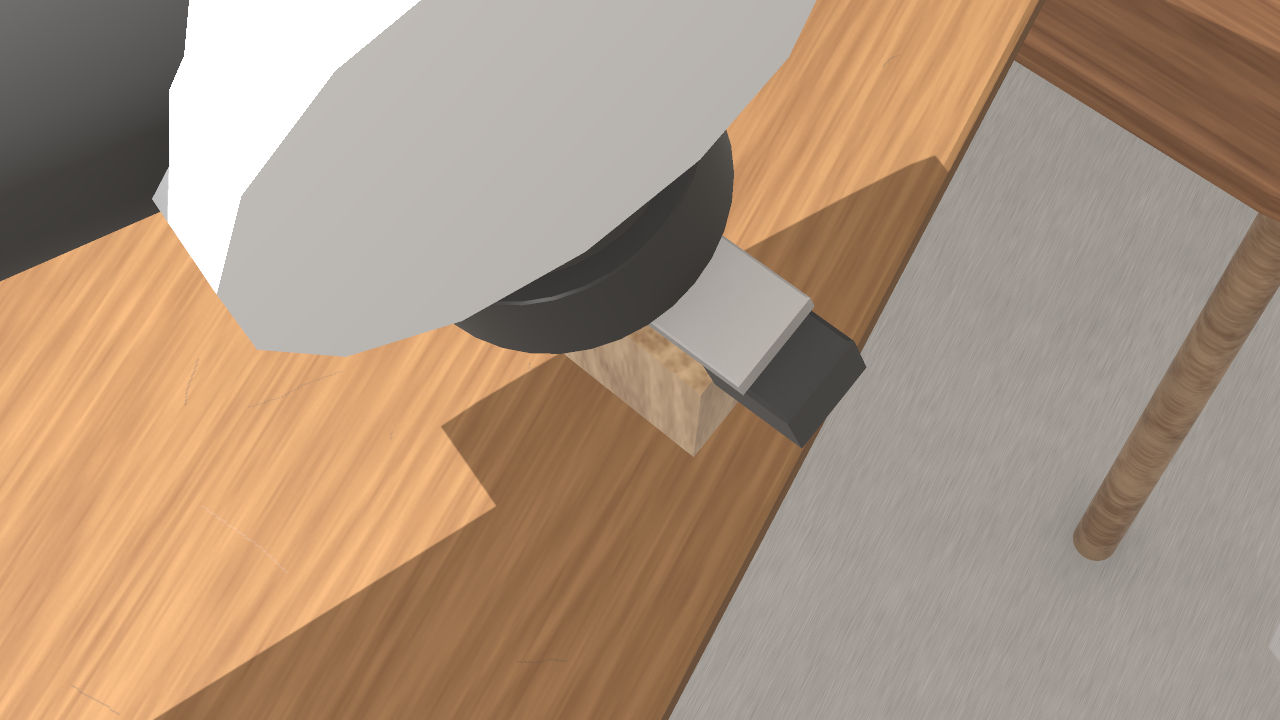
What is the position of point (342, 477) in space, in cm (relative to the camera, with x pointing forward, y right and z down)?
(73.9, -7.8, 3.1)

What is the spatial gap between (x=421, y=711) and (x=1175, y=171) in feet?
4.15

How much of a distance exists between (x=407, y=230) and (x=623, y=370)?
0.22 metres

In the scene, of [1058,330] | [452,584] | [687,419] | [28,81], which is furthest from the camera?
[1058,330]

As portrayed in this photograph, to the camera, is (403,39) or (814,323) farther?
(814,323)

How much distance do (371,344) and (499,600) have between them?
317 millimetres

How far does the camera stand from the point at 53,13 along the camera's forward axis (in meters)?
0.35

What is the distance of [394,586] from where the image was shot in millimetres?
727

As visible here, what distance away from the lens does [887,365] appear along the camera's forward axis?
1.81 meters

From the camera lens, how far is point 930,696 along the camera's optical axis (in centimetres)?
170.9

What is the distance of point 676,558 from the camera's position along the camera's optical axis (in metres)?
0.74

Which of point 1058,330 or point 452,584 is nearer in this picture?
point 452,584

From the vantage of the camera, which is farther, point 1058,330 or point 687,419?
point 1058,330

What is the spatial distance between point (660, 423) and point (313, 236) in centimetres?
27.7

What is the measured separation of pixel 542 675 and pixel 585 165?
32.7cm

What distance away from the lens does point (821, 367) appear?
0.52 metres

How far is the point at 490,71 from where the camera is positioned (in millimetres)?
369

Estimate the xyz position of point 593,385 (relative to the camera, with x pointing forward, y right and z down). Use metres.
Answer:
(0.757, -0.013, 0.007)

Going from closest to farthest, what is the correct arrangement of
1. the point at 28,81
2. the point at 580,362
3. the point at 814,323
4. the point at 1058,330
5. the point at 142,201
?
1. the point at 28,81
2. the point at 142,201
3. the point at 814,323
4. the point at 580,362
5. the point at 1058,330

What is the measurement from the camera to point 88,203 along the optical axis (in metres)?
0.37

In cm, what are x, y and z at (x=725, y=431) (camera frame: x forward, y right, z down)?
(75.5, 2.3, 1.9)

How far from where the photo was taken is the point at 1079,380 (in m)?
1.81

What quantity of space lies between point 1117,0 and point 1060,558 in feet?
1.56
